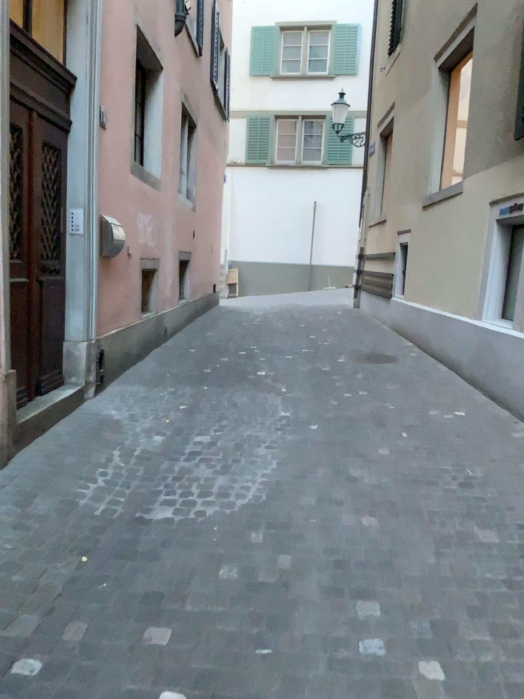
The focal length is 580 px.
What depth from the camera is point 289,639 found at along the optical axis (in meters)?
2.06

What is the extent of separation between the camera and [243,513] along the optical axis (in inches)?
117

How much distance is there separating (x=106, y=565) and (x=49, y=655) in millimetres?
538

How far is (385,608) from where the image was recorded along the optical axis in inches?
88.0

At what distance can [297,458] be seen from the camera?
373cm

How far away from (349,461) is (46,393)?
2.07 metres

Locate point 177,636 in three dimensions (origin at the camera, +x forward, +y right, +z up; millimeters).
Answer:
(2059, -294, -1037)

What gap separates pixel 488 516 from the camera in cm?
302

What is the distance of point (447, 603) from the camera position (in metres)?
2.28

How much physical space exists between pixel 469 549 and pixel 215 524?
1.19 metres

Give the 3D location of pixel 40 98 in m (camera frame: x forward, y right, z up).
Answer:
(3.78, -1.42, 1.57)

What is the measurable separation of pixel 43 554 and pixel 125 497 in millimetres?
630

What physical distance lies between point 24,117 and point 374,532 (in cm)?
305

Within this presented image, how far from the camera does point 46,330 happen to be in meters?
3.98

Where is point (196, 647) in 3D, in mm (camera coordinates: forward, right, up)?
(2006, -221, -1047)

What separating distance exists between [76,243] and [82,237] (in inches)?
3.9

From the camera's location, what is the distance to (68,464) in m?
3.40

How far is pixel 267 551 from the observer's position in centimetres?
262
